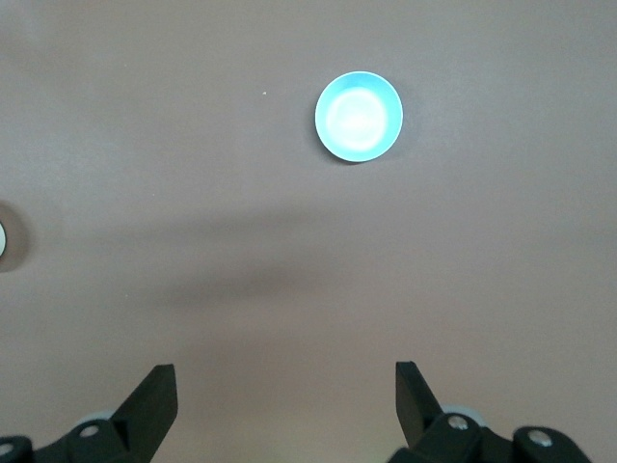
Input: What's the z-distance of the surface at 561,133 from the camera?
Output: 54.3 cm
Input: distance from the surface at 511,202 to the surface at 394,268?
Output: 20.2 cm
Input: How far from the camera would you say the surface at 506,429 is?
Output: 62.3 cm
Input: Let me check the distance from the surface at 561,133 to the surface at 506,429.
Output: 48.6 cm
Input: Range to the surface at 505,416?
Output: 62.0 cm
Input: From this vantage point, how far off is the surface at 394,268?
Output: 58.6 cm
Input: What's the camera depth reading for the surface at 239,276?
Output: 59.8 cm
